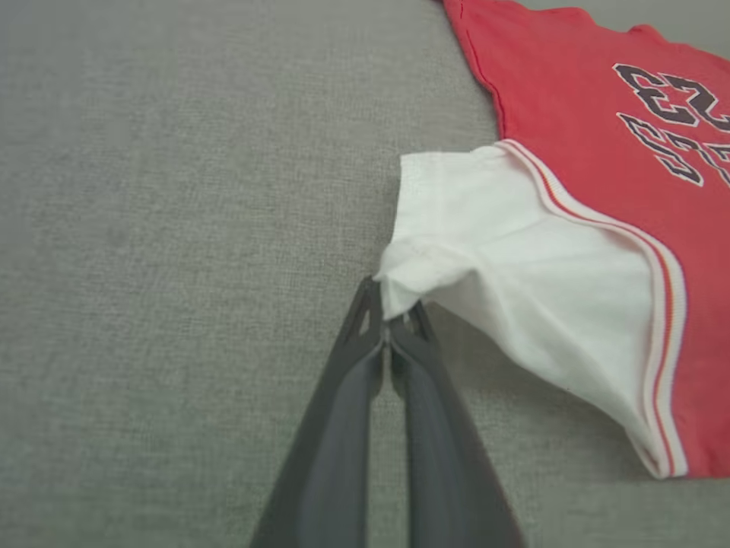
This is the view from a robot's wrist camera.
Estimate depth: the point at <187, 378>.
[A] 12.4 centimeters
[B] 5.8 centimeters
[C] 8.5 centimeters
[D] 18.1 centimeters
A
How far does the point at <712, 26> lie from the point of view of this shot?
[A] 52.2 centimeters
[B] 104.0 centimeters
A
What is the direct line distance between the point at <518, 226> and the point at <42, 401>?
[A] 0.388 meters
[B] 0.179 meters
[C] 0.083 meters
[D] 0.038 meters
B
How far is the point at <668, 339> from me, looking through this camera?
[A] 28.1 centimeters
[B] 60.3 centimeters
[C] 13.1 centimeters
C
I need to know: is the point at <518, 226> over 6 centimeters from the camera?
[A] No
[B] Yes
B
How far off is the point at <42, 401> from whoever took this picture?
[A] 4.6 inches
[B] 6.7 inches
A
